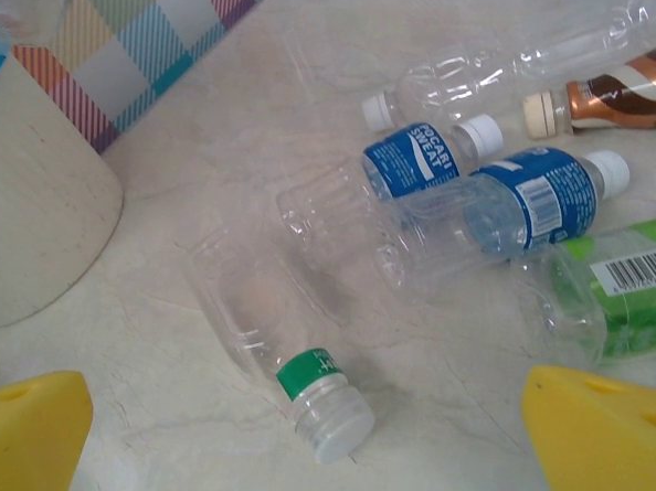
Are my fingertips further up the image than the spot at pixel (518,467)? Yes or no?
yes

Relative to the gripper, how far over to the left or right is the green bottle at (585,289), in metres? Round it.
right by 0.13 metres

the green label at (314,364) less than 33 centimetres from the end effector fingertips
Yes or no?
yes

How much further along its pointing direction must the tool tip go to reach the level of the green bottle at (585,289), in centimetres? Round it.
~10 centimetres

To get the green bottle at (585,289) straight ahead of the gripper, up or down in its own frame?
down

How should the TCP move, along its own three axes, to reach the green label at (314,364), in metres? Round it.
right by 0.01 metres; down by 0.10 metres; forward by 0.11 metres

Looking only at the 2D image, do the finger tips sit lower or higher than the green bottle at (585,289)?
lower

